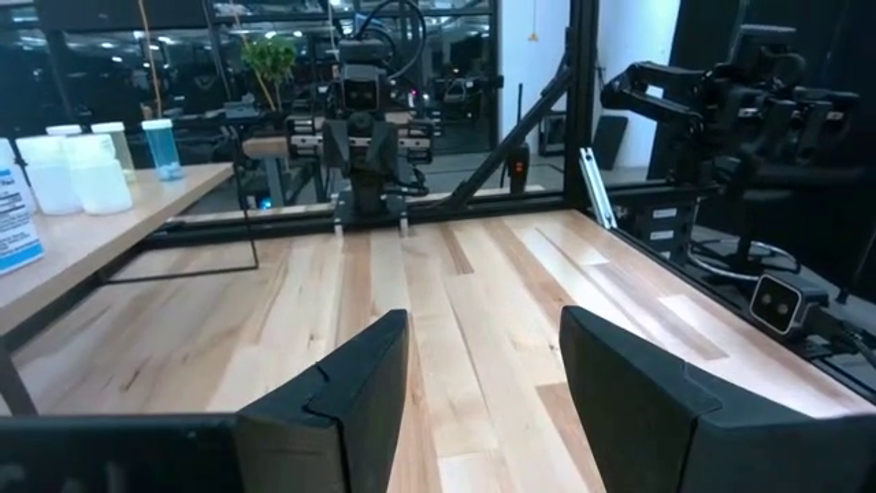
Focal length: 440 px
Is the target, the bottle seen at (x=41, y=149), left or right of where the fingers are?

left

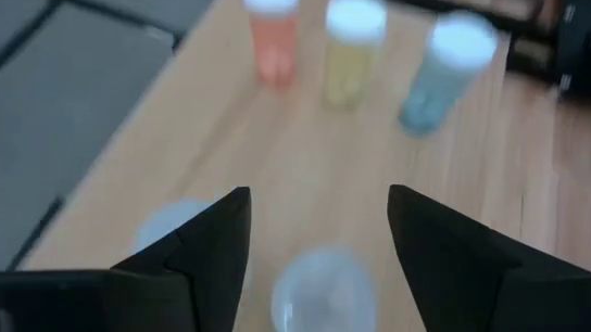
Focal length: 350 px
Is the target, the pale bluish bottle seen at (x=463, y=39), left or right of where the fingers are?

right

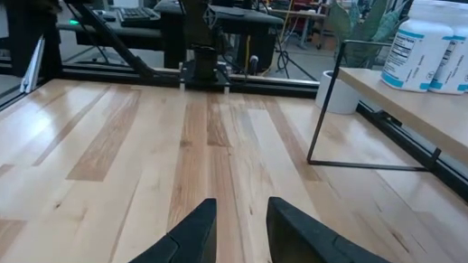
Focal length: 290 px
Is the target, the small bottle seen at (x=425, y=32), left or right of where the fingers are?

right

